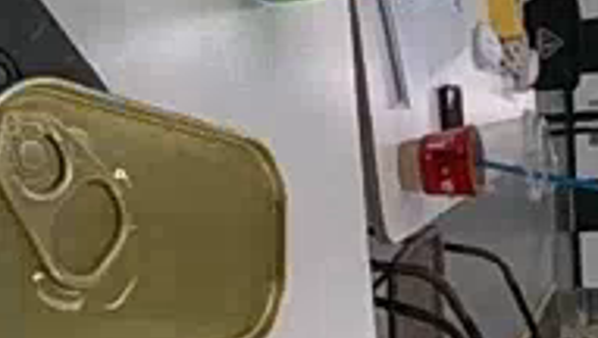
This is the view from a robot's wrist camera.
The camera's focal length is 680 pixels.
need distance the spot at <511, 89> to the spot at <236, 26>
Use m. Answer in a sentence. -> It comes to 1.26 m.
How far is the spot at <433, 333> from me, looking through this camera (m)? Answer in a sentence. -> I'd say 1.75 m.
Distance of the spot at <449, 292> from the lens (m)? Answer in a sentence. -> The spot at <449, 292> sits about 1.30 m away.
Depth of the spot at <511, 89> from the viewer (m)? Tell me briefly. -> Roughly 1.44 m.
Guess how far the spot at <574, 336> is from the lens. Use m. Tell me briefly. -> Approximately 5.53 m.
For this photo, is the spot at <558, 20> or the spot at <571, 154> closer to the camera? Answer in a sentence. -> The spot at <558, 20> is the nearer one.
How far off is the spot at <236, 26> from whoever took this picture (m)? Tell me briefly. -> 0.28 m.
